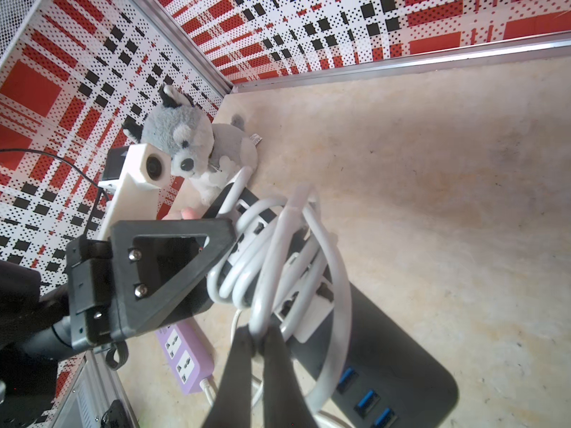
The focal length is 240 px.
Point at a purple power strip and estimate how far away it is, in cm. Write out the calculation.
Position in the image: (190, 361)
Edges: (169, 365), (204, 347)
Size in the image = √((204 − 169)² + (365 − 347)²) = 39 px
Physical size ≈ 6.6 cm
Depth = focal length × physical size ÷ size in the image = 240 × 6.6 ÷ 39 = 40.6 cm
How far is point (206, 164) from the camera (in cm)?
40.1
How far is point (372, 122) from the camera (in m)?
0.38
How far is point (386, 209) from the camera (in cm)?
32.4
